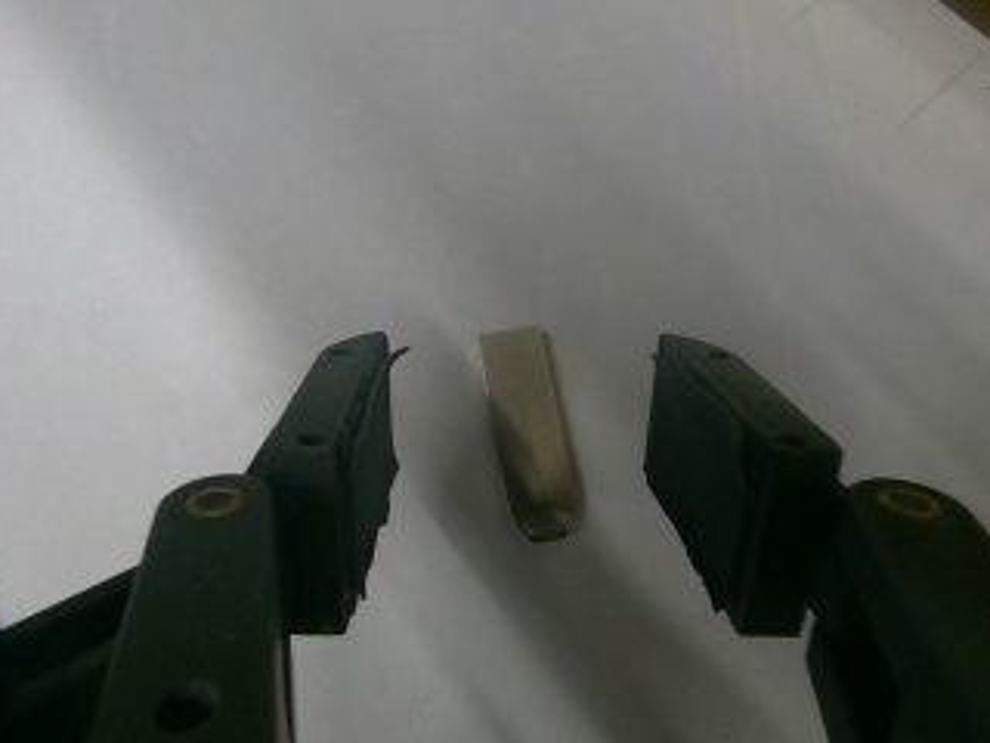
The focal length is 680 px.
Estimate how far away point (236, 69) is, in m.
0.146
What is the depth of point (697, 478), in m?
0.087
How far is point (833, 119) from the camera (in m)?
0.136
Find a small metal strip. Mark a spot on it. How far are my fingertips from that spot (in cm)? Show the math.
Where the fingertips would meet: at (522, 410), depth ≈ 11.2 cm
Small metal strip: at (530, 438), depth ≈ 12.2 cm
Ahead = object depth − fingertip depth = 12.2 − 11.2 = 1.0 cm
Right of the fingertips ≈ 0.2 cm
Down from the fingertips ≈ 0.6 cm
Distance = √(ahead² + right² + down²) = √(1.0² + 0.2² + 0.6²) = 1.2 cm
